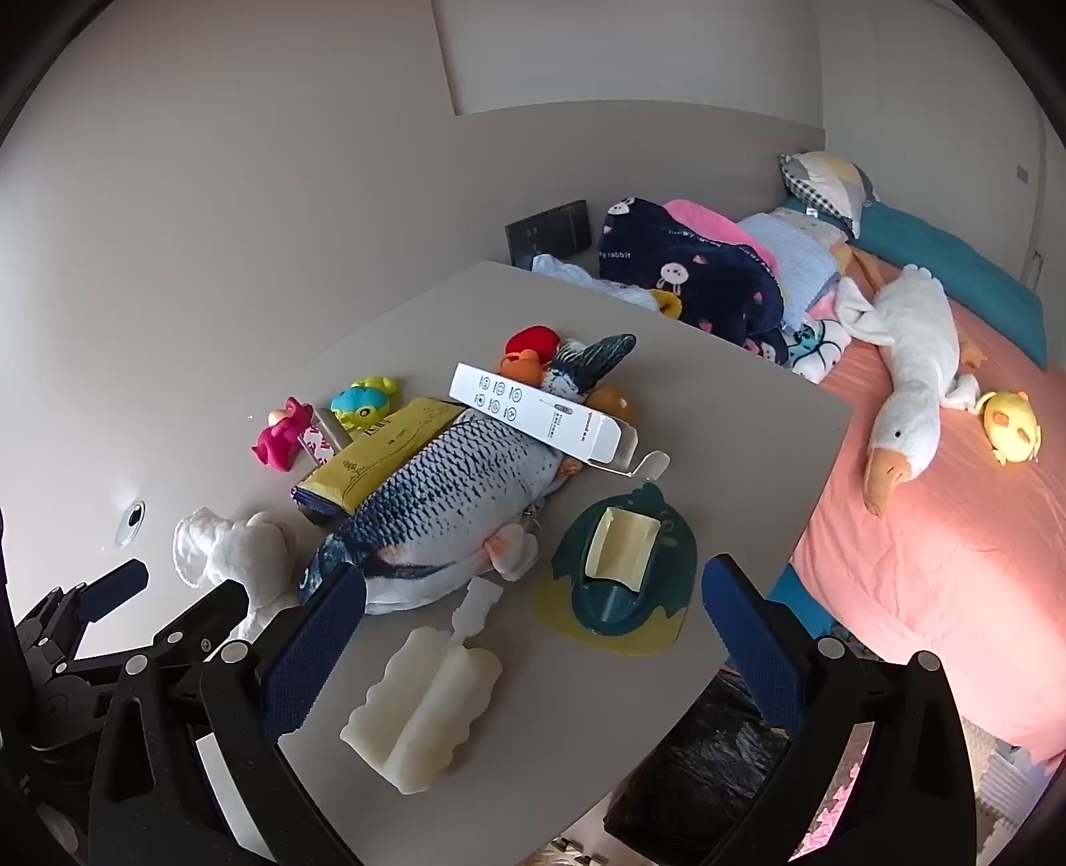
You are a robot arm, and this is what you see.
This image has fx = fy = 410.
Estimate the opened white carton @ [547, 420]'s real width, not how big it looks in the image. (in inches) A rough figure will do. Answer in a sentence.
The span of the opened white carton @ [547, 420] from edge to edge is 1 inch.
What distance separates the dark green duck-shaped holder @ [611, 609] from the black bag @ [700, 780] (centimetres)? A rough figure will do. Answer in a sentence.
A string stretched from the dark green duck-shaped holder @ [611, 609] to the black bag @ [700, 780] would measure 76 centimetres.
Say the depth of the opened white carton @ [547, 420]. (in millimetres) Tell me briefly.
The opened white carton @ [547, 420] sits 223 millimetres from the camera.
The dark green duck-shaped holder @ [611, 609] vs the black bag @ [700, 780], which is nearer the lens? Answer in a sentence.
The nearer to the camera, of the dark green duck-shaped holder @ [611, 609] and the black bag @ [700, 780], is the dark green duck-shaped holder.
